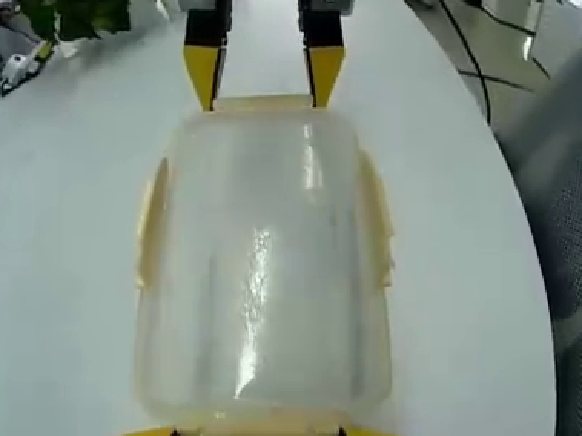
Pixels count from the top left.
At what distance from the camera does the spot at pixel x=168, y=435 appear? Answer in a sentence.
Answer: The z-distance from the camera to the spot at pixel x=168, y=435 is 85 mm.
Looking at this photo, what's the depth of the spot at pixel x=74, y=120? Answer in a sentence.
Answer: The photo places the spot at pixel x=74, y=120 at a depth of 403 mm.
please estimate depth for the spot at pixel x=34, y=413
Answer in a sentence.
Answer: The spot at pixel x=34, y=413 has a depth from the camera of 175 mm.
